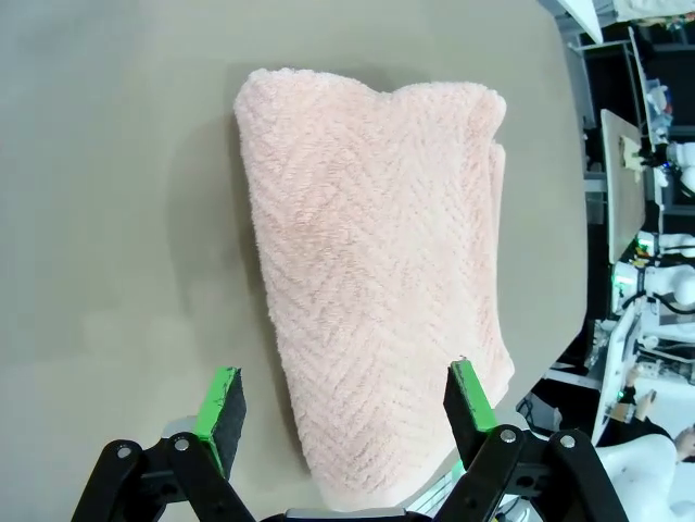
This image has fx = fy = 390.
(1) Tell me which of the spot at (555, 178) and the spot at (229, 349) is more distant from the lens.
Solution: spot at (555, 178)
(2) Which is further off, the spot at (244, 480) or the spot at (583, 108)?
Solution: spot at (583, 108)
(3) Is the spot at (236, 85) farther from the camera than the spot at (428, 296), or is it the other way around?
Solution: spot at (428, 296)
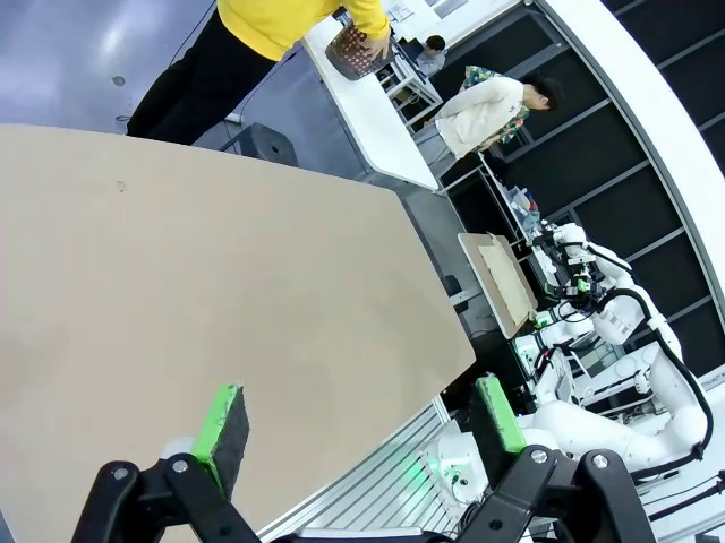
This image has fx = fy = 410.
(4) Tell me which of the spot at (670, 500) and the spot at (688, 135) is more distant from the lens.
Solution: spot at (688, 135)
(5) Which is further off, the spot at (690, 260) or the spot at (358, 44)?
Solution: spot at (690, 260)
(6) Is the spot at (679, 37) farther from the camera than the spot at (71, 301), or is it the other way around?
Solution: spot at (679, 37)
